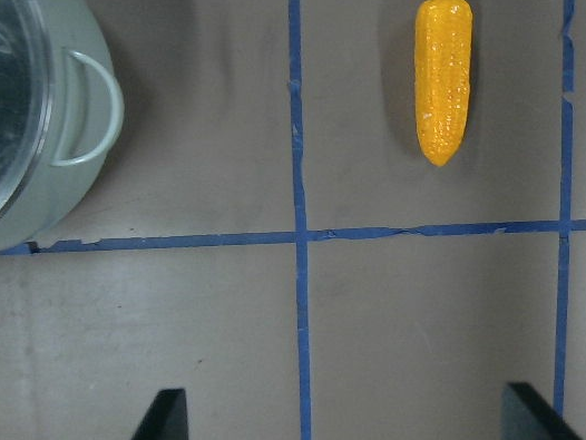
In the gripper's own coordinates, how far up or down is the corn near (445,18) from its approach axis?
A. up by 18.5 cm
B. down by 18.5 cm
A
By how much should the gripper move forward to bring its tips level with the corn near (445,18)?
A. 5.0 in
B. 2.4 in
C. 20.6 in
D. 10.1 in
D
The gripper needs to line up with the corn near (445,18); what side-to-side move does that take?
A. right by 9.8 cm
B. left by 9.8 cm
A
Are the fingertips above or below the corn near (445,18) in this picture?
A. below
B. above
A
